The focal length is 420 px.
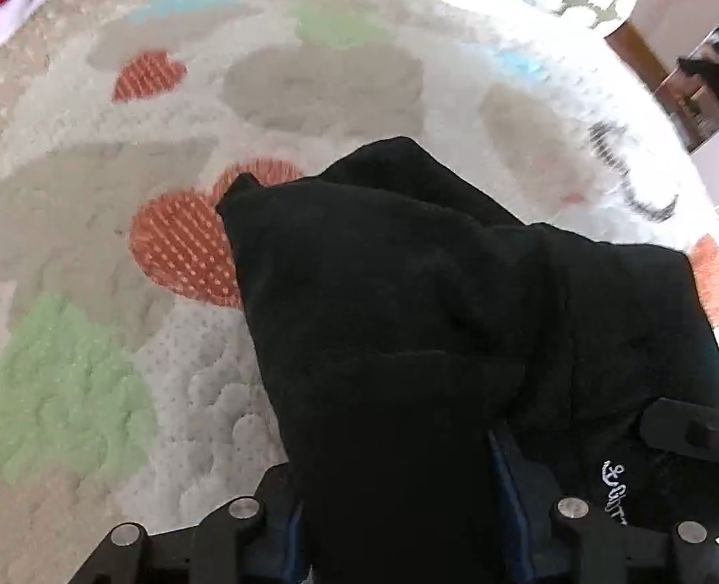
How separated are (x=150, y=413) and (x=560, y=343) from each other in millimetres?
152

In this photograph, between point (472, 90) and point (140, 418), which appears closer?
point (140, 418)

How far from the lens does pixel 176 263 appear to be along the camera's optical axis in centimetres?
17.5

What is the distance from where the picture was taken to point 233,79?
0.721 ft

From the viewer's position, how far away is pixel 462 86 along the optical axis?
268 mm

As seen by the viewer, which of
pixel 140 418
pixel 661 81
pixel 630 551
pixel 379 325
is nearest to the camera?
pixel 630 551

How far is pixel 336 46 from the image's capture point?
24.8 centimetres

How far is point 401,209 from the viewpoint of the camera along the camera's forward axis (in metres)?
0.12

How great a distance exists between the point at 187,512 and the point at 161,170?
162mm

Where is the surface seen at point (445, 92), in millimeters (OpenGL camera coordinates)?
(55, 139, -259)

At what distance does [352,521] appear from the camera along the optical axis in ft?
0.27

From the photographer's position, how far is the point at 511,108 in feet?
0.89

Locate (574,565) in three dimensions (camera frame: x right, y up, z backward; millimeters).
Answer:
(37, -48, -54)

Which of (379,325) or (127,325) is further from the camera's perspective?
(127,325)

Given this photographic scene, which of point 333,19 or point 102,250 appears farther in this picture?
point 333,19

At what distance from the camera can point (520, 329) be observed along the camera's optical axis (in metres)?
0.12

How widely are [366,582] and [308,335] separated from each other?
0.06 metres

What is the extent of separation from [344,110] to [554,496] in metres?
0.23

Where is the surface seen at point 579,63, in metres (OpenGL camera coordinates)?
(0.226, 0.252, -0.351)

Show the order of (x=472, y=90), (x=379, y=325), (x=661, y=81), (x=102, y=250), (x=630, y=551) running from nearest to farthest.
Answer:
(x=630, y=551)
(x=379, y=325)
(x=102, y=250)
(x=472, y=90)
(x=661, y=81)

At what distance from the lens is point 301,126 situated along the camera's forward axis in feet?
0.73

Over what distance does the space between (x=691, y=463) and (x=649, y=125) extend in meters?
0.38

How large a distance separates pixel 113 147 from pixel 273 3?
18.1cm
